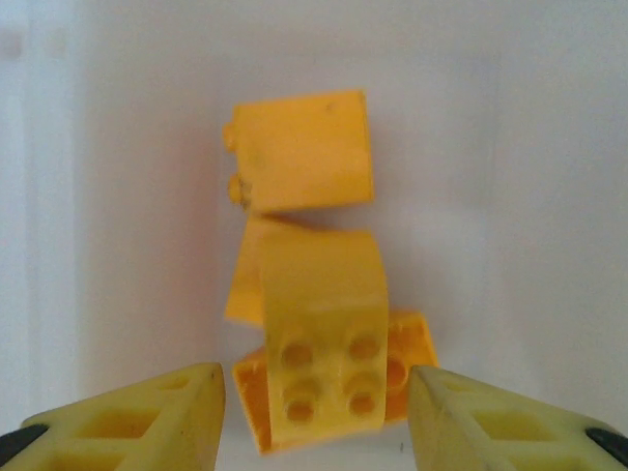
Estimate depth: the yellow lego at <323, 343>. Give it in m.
0.101
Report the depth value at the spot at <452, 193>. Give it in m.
0.142
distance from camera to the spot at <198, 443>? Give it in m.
0.075
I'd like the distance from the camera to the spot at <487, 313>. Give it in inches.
5.7
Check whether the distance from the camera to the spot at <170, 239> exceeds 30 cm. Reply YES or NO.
NO
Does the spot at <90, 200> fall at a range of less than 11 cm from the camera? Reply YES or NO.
NO
